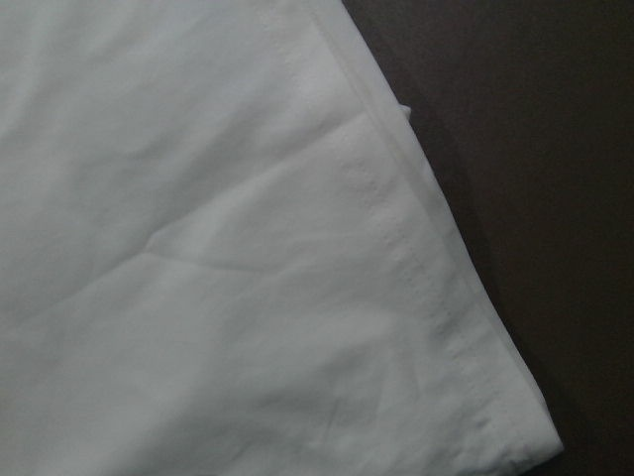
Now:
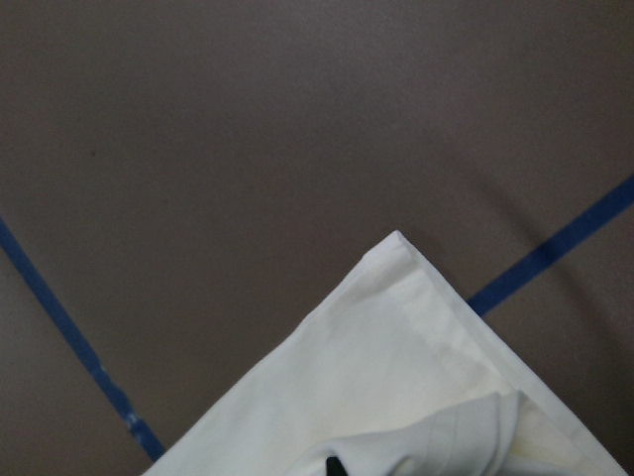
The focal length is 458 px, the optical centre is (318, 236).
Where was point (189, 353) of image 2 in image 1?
out of view
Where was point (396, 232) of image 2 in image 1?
out of view
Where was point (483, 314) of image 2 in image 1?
out of view
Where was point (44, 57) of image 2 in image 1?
out of view
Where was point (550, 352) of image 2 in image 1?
out of view
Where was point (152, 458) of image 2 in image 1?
out of view
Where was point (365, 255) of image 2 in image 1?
out of view
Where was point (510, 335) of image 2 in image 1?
out of view
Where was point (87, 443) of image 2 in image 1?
out of view
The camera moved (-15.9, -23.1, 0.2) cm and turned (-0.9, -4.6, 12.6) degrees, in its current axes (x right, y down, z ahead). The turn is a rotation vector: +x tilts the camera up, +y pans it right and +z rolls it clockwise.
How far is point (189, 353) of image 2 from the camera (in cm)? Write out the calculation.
Same point in image 1: out of view, so can't triangulate
Depth by eye ≈ 23.8 cm
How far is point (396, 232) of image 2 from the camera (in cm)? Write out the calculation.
Same point in image 1: out of view, so can't triangulate
Depth by eye ≈ 21.4 cm
